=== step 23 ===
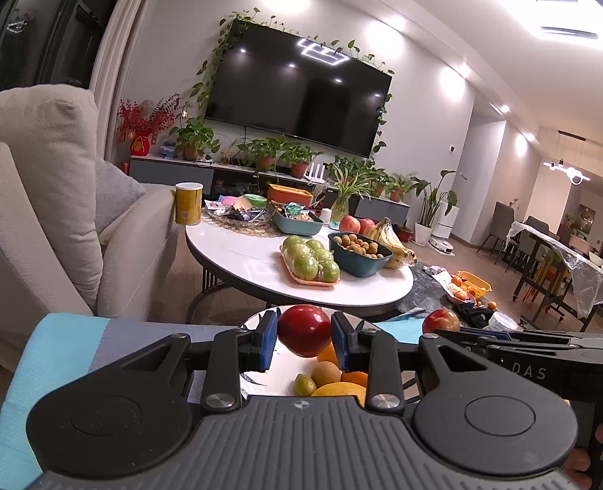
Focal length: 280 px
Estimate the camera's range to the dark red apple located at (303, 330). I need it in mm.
Depth: 137 millimeters.
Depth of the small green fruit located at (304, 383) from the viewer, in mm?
Maybe 215 millimeters.
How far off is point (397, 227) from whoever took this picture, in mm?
3065 millimeters.
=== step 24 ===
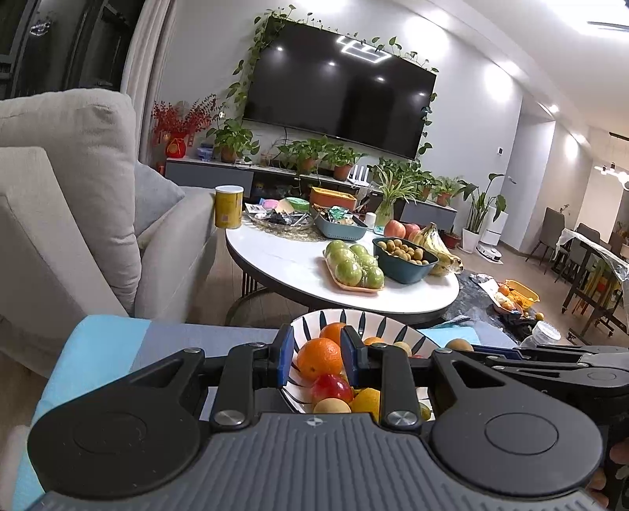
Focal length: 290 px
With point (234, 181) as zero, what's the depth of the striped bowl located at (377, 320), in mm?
Approximately -1801 millimeters.
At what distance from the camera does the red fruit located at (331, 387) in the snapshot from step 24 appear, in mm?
Roughly 207 millimeters from the viewpoint.
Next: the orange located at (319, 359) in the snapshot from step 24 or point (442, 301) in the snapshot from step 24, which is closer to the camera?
Pretty sure it's the orange located at (319, 359) in the snapshot from step 24.
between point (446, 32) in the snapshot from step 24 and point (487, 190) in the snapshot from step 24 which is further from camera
Point (487, 190) in the snapshot from step 24 is the farther one.
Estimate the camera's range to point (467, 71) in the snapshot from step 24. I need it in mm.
It's 2341 millimeters away.
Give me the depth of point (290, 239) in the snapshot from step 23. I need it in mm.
Its depth is about 744 millimeters.
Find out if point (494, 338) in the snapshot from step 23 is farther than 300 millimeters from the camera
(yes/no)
no
